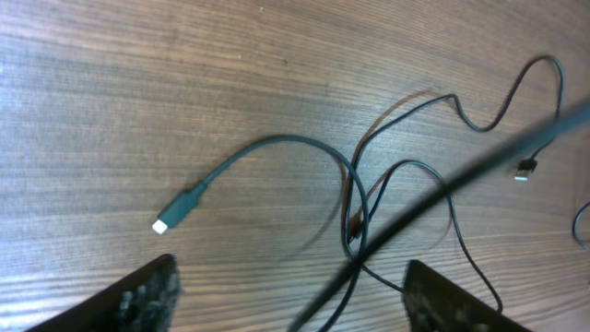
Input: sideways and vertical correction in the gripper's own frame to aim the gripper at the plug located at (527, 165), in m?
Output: It's 0.263 m right and 0.074 m down.
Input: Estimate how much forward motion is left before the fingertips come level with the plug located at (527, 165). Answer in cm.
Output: 23.2 cm ahead.
